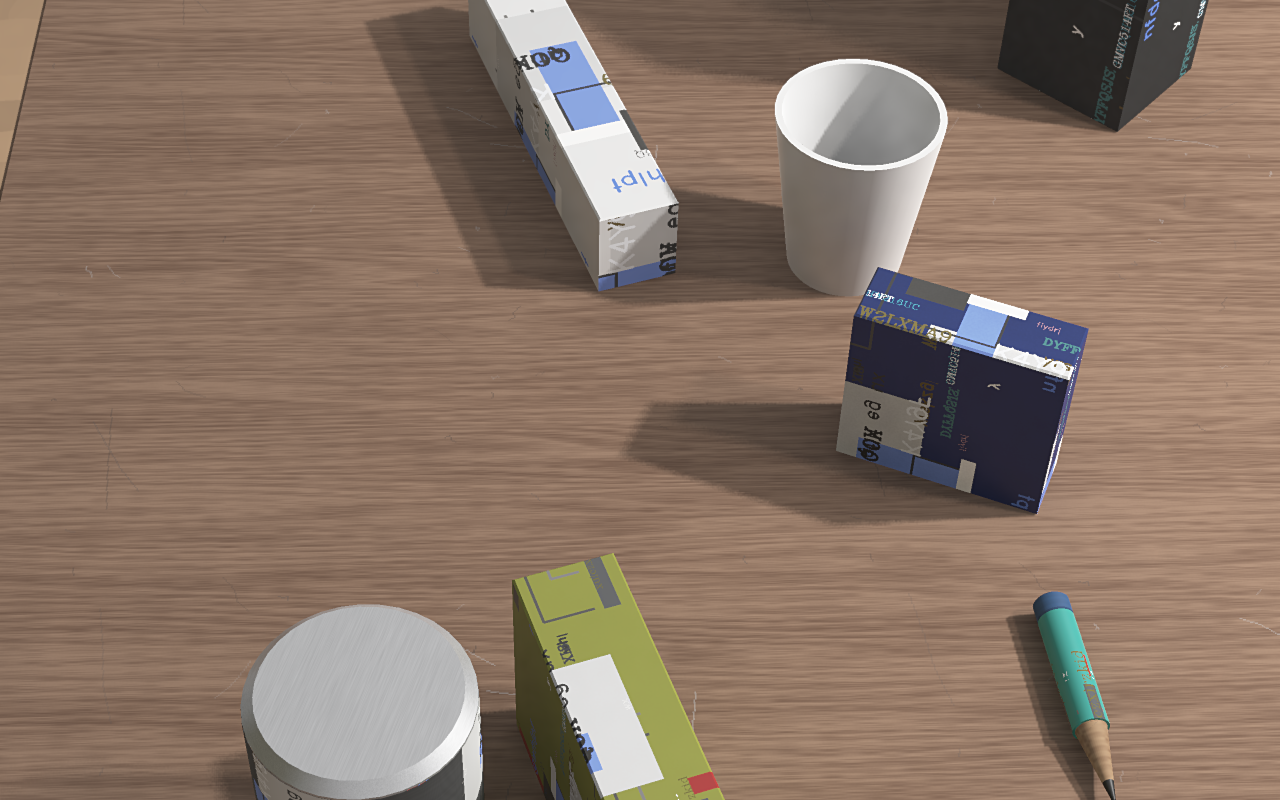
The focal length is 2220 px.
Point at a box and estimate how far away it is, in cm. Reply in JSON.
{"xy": [579, 138], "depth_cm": 97.5}
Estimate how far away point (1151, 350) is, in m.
0.95
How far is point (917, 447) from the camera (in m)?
0.89
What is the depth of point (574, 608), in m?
0.74
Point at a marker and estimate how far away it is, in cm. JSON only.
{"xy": [1076, 682], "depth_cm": 81.8}
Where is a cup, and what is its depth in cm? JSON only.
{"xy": [851, 200], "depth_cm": 92.1}
